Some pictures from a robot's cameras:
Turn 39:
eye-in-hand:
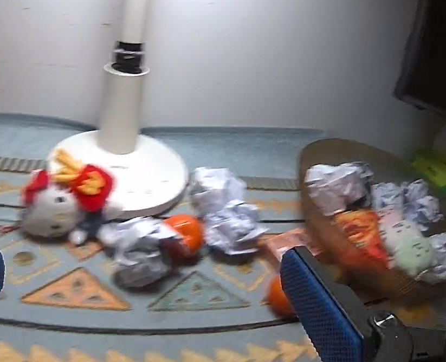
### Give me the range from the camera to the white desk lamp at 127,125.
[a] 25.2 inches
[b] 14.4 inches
b

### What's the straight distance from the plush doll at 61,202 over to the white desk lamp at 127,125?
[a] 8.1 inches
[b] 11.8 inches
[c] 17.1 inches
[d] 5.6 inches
d

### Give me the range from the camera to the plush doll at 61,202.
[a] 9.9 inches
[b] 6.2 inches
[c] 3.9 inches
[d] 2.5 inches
a

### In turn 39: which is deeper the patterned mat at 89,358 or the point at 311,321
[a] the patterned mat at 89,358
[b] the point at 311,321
a

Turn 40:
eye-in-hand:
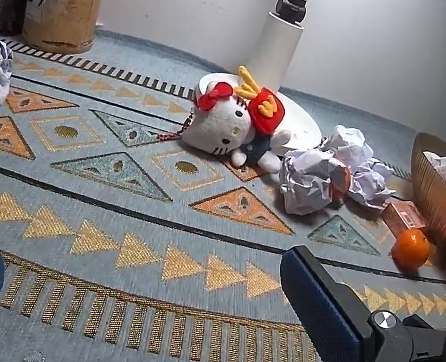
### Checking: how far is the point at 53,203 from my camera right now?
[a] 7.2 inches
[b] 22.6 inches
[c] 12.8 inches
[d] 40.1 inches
a

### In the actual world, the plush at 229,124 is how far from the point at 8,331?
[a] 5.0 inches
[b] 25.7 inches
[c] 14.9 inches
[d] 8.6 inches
d

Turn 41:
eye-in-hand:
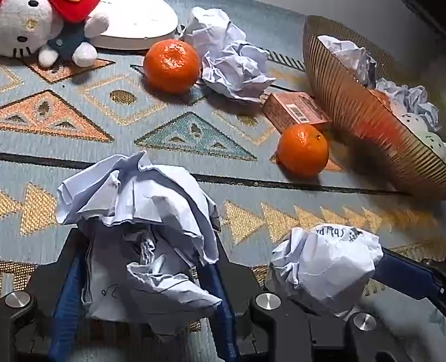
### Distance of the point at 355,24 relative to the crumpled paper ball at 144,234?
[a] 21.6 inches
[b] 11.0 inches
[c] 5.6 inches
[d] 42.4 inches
a

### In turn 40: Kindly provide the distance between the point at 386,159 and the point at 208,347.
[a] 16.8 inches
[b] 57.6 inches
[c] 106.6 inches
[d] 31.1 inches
a

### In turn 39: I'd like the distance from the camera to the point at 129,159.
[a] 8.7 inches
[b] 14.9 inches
b

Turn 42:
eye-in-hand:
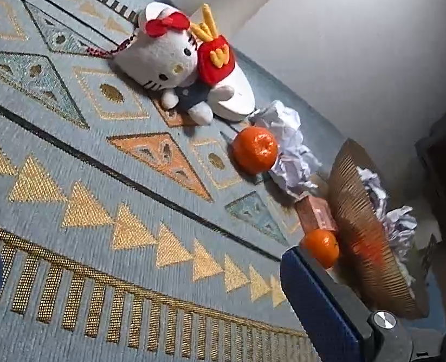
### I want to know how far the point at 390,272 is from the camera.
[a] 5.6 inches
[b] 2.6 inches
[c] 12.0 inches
c

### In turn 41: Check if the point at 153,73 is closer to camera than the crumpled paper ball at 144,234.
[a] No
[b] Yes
a

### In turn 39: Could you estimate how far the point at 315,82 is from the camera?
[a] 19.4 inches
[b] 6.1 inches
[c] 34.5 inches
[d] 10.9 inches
a

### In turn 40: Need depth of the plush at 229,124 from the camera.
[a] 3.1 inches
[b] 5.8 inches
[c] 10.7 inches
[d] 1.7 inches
c

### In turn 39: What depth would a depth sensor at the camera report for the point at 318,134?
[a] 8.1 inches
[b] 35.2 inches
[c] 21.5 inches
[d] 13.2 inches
c

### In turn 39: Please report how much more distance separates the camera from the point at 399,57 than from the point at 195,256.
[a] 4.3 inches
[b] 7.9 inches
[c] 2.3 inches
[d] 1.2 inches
b

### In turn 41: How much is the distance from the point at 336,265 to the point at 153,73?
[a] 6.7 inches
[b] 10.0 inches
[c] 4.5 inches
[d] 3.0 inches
a

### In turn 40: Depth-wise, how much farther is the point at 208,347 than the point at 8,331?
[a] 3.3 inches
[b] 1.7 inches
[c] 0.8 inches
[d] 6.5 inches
b

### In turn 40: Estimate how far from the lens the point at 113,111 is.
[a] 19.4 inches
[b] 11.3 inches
b

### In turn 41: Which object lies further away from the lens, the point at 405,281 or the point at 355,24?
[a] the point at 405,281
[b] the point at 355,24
b

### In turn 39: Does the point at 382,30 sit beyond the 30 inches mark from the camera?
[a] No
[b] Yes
a

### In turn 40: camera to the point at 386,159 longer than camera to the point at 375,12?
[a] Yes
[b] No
a

